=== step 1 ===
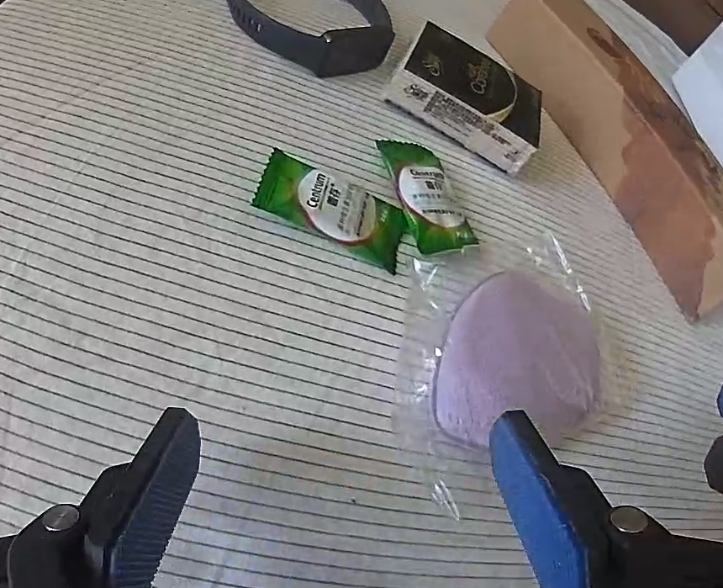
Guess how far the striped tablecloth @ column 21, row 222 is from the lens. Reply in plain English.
The estimated depth of the striped tablecloth @ column 21, row 222 from the camera is 139 millimeters.
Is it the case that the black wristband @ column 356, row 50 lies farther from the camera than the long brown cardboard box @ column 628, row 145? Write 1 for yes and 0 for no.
0
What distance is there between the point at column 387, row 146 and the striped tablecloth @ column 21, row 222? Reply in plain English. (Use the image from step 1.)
Going straight from the point at column 387, row 146 to the striped tablecloth @ column 21, row 222 covers 143 millimeters.
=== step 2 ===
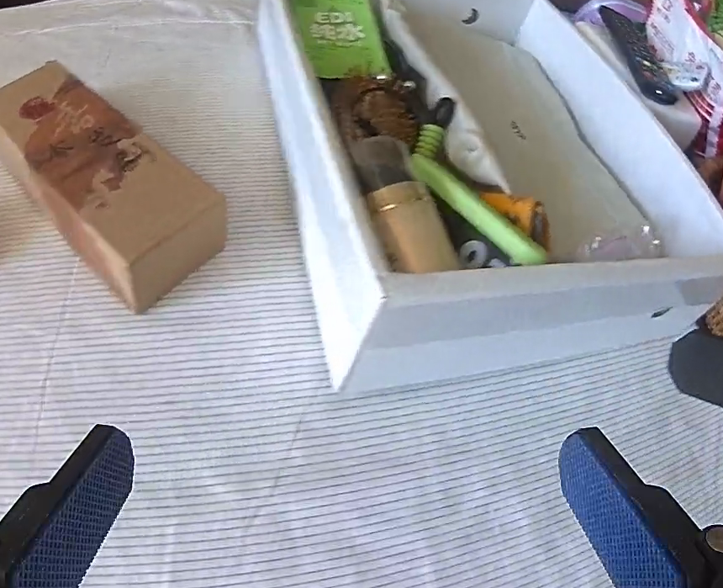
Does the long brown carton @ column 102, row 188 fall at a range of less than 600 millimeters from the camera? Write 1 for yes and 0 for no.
1
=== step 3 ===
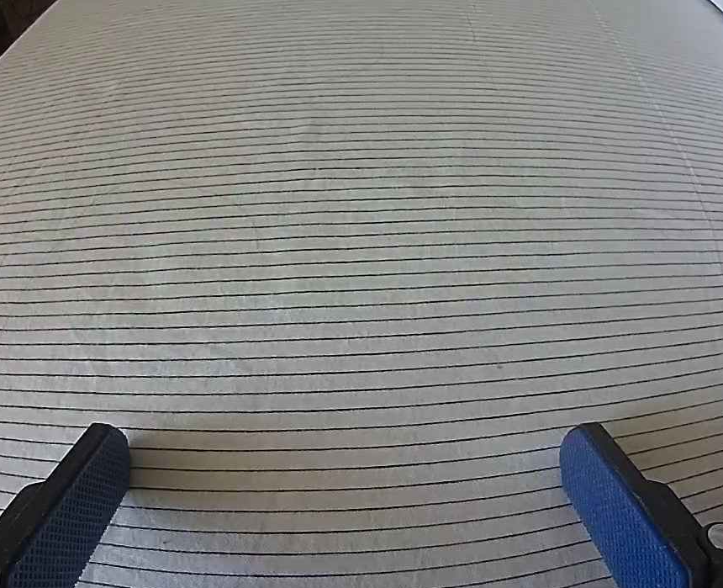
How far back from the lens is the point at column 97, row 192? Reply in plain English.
The distance from the camera to the point at column 97, row 192 is 161 millimeters.
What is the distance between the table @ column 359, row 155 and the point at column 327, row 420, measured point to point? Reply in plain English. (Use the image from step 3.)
Measured in 3D, the distance from the table @ column 359, row 155 to the point at column 327, row 420 is 93 millimeters.
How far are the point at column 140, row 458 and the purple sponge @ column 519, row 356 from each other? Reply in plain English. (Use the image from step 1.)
The distance of the point at column 140, row 458 from the purple sponge @ column 519, row 356 is about 125 millimeters.
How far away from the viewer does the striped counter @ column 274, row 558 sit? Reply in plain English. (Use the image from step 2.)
The z-distance from the camera to the striped counter @ column 274, row 558 is 240 millimeters.
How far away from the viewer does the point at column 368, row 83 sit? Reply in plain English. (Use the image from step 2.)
The camera sees the point at column 368, row 83 at a depth of 337 millimeters.
